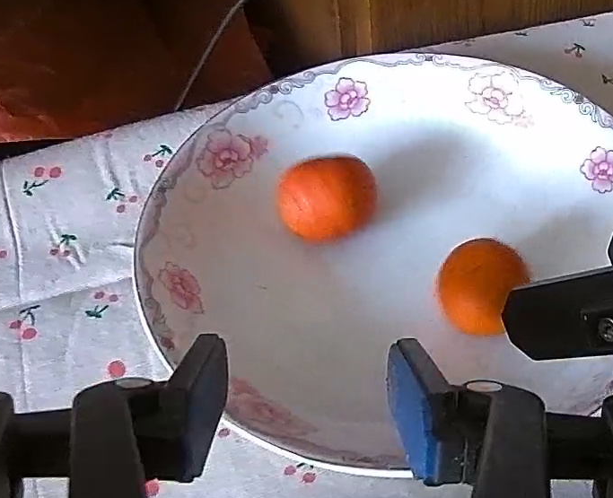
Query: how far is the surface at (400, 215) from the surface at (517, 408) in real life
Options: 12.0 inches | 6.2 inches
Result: 6.2 inches
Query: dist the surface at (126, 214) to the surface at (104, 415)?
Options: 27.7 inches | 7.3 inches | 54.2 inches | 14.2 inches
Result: 7.3 inches
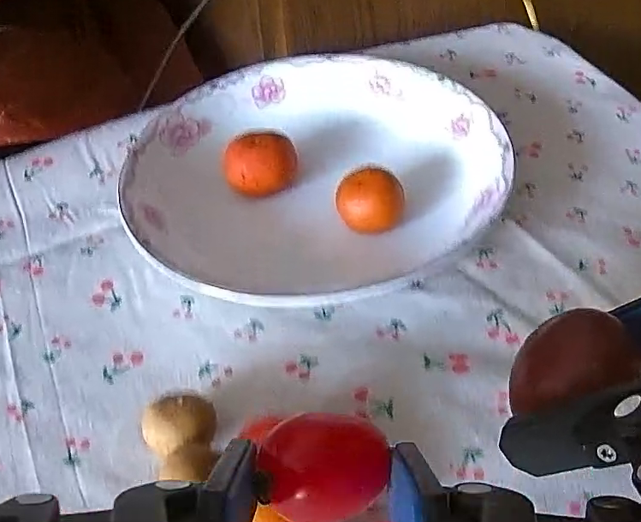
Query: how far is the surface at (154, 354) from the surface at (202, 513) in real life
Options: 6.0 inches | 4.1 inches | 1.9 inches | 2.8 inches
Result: 6.0 inches
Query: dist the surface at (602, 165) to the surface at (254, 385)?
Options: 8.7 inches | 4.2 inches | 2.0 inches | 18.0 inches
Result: 8.7 inches
